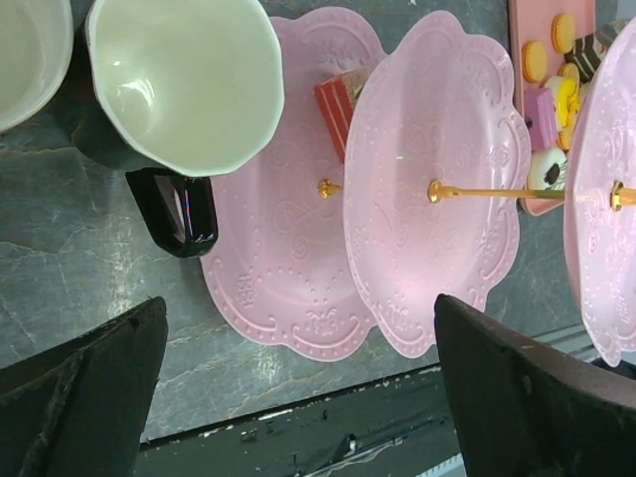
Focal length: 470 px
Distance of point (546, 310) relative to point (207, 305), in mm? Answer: Just about 537 mm.
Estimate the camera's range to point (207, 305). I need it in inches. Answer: Somewhere near 12.4 in.
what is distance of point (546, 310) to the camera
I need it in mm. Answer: Close to 667 mm.
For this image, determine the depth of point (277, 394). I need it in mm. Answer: It's 361 mm away.
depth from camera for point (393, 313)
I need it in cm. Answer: Close to 26.7 cm.
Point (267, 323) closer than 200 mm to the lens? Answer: no
